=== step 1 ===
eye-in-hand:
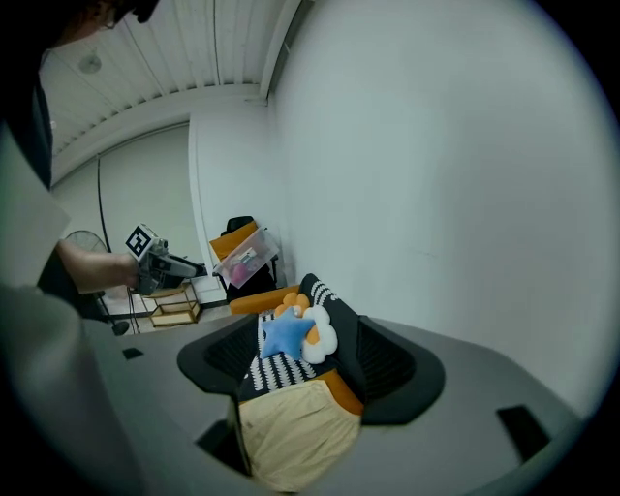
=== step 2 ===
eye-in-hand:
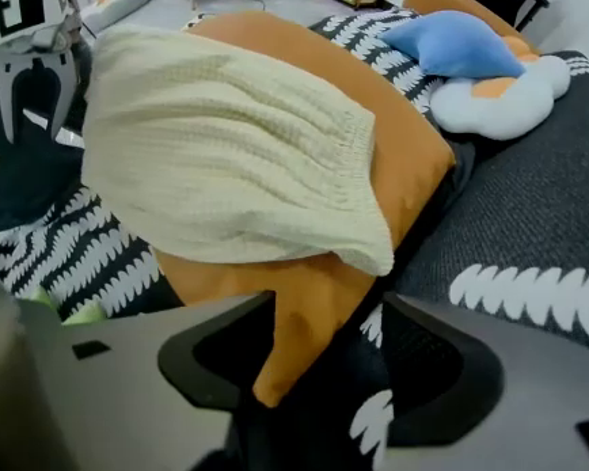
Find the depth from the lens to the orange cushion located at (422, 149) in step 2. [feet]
0.7ft.
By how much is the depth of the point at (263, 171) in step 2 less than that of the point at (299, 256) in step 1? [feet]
4.3ft.
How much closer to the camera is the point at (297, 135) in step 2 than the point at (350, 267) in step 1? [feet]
1.8ft.
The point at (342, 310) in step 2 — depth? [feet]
0.6ft.
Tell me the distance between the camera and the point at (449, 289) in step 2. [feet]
0.5ft.
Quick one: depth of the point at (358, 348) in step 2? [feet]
0.7ft.
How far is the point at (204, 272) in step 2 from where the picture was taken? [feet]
0.5ft.
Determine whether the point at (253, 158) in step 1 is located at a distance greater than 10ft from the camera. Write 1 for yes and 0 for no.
0
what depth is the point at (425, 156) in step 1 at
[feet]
0.9ft.
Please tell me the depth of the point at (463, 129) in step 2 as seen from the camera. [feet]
0.8ft.
